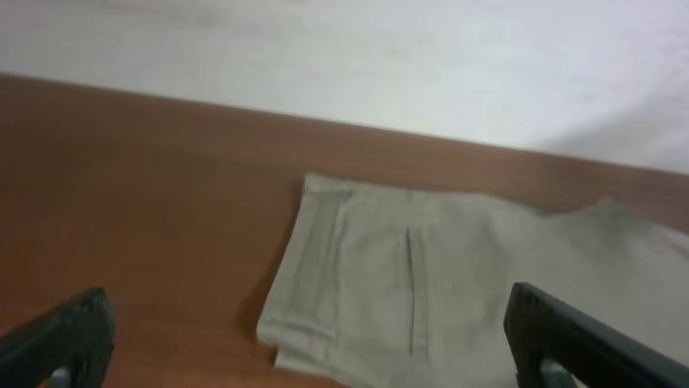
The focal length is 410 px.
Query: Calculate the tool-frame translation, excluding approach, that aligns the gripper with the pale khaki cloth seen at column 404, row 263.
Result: right 84mm, down 176mm
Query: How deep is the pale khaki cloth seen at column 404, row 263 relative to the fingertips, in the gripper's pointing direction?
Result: 226mm
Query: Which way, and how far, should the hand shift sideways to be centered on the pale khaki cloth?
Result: right 84mm
